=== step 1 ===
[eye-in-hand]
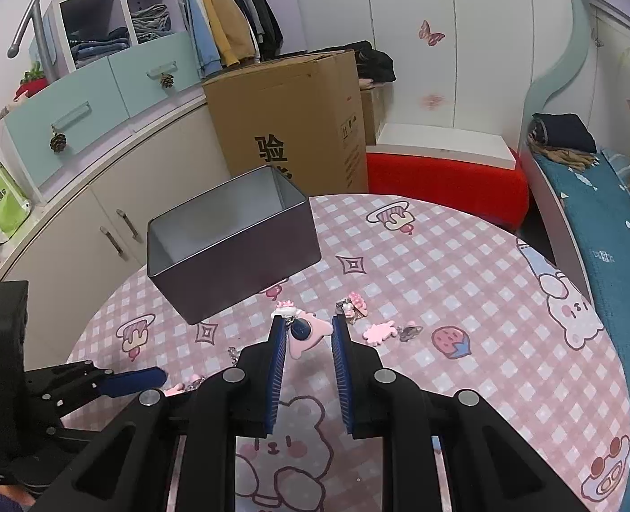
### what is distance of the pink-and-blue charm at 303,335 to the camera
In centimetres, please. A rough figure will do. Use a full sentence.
In camera coordinates, the pink-and-blue charm at 303,335 has a depth of 13 centimetres.

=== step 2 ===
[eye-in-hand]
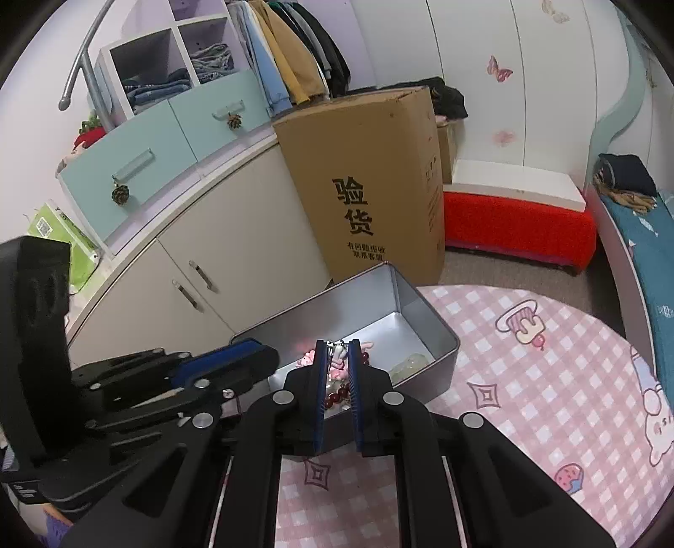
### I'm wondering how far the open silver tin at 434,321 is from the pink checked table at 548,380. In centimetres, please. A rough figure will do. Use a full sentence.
distance from the pink checked table at 548,380 to the open silver tin at 434,321 is roughly 12 centimetres

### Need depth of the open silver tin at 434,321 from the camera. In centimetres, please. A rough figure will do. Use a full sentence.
In camera coordinates, the open silver tin at 434,321 has a depth of 16 centimetres.

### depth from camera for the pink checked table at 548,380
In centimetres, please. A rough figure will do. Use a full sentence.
The distance between the camera and the pink checked table at 548,380 comes out to 15 centimetres.

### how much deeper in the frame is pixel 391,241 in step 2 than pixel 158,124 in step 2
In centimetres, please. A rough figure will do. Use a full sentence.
Pixel 391,241 in step 2 is more remote from the camera than pixel 158,124 in step 2 by 37 centimetres.

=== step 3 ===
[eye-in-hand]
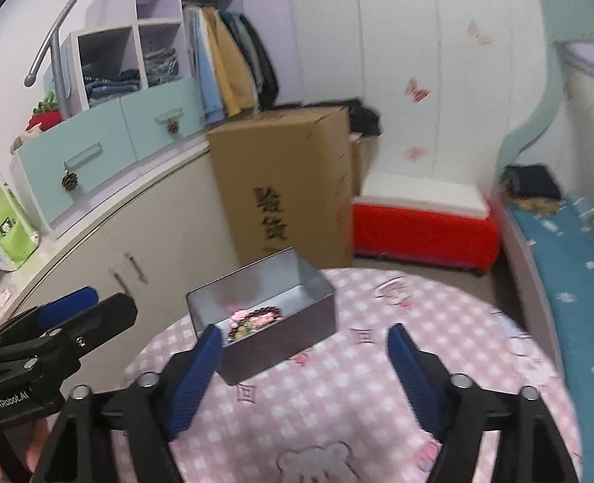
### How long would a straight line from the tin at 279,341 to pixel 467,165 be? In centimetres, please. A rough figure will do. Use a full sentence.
In the real scene, the tin at 279,341 and pixel 467,165 are separated by 145 centimetres, point to point.

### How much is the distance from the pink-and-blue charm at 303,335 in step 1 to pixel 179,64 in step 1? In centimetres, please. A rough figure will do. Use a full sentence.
distance from the pink-and-blue charm at 303,335 in step 1 to pixel 179,64 in step 1 is roughly 108 centimetres

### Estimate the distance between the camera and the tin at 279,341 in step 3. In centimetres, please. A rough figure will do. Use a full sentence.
Along the camera's viewing axis, the tin at 279,341 in step 3 is 25 centimetres out.

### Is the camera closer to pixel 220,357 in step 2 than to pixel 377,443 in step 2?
No

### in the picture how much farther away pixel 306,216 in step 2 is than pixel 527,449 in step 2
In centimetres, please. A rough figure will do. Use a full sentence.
The extra depth of pixel 306,216 in step 2 over pixel 527,449 in step 2 is 86 centimetres.

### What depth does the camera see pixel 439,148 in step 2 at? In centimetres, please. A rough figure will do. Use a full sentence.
The distance between the lens and pixel 439,148 in step 2 is 89 centimetres.

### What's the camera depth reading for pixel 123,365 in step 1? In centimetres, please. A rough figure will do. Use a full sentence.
The camera is separated from pixel 123,365 in step 1 by 21 centimetres.

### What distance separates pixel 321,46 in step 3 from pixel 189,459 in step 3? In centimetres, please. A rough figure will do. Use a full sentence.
Pixel 189,459 in step 3 lies at a distance from pixel 321,46 in step 3 of about 158 centimetres.

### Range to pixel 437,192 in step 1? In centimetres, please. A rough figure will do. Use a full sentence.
Pixel 437,192 in step 1 lies at roughly 113 centimetres from the camera.

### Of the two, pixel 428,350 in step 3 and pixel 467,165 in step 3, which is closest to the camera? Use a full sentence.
Of pixel 467,165 in step 3 and pixel 428,350 in step 3, the one nearer the lens is pixel 428,350 in step 3.

